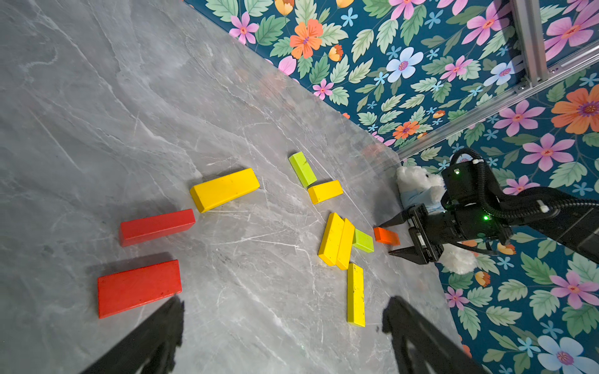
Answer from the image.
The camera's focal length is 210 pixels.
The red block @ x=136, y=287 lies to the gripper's left.
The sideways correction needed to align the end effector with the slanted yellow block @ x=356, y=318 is 107 mm to the right.
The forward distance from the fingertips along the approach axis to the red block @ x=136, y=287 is 64 mm.
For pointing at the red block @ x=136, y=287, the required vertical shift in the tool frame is down.
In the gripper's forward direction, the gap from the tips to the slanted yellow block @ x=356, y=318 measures 147 mm.
